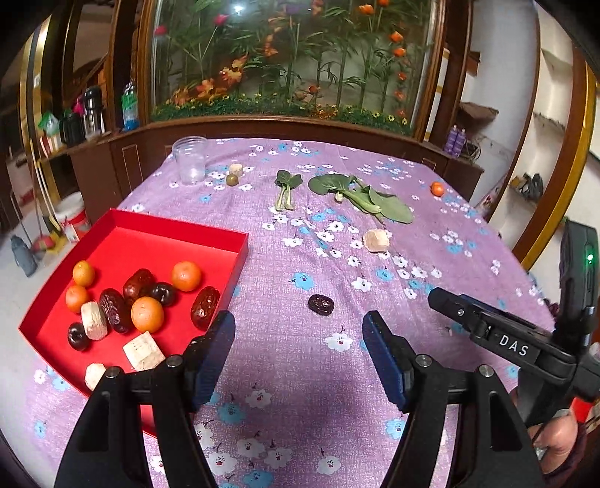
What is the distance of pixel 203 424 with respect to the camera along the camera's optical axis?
0.448 ft

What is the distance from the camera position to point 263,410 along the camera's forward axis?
155 mm

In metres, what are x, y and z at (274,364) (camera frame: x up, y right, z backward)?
(-0.100, -0.022, -0.190)

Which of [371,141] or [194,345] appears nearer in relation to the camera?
[194,345]

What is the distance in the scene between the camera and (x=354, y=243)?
334 mm

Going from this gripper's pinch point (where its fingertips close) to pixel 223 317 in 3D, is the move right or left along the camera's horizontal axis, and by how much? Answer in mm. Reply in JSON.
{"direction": "left", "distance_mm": 37}

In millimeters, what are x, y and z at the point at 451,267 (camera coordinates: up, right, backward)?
(-25, 253, -322)

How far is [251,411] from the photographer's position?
15.3cm

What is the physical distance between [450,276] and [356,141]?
1223mm

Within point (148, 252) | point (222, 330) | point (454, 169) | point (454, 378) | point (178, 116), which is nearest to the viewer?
point (454, 378)

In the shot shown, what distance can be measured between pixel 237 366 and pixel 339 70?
1.517 metres

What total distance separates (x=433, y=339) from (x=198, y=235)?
316 mm

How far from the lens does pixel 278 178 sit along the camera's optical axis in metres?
0.443

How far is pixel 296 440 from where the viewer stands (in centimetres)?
13.8

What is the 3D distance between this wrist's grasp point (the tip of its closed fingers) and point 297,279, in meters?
0.141

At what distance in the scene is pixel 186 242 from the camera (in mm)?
284

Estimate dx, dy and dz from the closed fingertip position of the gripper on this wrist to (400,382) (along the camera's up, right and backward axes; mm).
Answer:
(-10, 36, 65)

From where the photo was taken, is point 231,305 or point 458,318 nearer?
point 458,318

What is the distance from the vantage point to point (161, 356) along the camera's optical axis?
0.498ft

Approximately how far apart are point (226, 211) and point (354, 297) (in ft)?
0.778

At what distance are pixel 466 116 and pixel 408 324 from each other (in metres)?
1.775

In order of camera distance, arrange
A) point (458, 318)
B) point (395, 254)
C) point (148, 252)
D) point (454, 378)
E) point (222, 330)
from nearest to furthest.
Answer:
point (454, 378) < point (222, 330) < point (458, 318) < point (148, 252) < point (395, 254)

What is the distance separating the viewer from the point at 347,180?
44.3cm

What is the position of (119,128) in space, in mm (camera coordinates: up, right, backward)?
(795, -1145, -968)

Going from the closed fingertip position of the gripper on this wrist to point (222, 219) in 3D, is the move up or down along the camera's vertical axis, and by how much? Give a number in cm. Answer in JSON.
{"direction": "up", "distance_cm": 8.6}

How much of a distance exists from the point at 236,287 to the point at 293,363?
10.7cm

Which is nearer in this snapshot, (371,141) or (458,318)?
(458,318)
